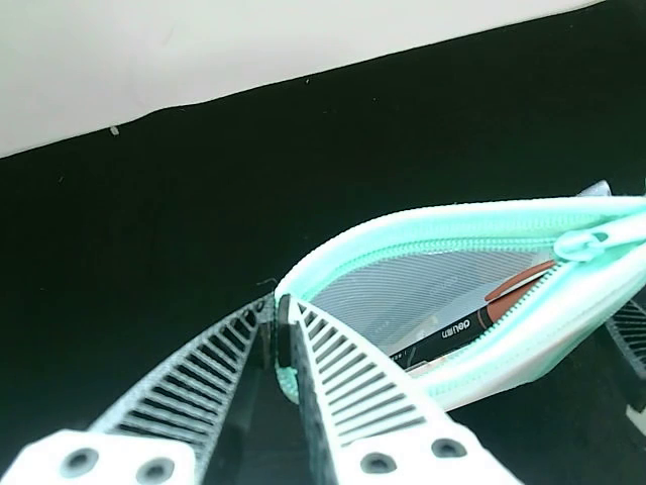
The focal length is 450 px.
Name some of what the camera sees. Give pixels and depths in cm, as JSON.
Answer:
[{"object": "slider", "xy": [584, 244], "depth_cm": 13.8}]

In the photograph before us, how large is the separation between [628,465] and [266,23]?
310 millimetres

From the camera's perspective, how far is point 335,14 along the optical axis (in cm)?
26.0

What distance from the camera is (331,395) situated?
95 mm

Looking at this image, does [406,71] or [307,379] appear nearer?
[307,379]

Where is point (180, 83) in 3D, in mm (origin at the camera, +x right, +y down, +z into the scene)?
(-83, -93, 264)

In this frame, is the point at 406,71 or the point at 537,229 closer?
the point at 537,229

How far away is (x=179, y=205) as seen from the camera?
262 millimetres

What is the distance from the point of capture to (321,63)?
0.26m

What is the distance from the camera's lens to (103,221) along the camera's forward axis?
0.27 meters

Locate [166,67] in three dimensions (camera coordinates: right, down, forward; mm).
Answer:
(-91, -102, 265)

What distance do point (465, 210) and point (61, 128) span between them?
0.792ft

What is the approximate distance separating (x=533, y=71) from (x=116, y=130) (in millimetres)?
239

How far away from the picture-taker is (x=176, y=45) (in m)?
0.27

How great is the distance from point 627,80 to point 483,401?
0.624 feet

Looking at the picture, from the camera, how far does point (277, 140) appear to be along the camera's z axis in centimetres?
26.0

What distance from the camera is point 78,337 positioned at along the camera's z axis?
262mm

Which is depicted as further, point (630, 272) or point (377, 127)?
point (377, 127)
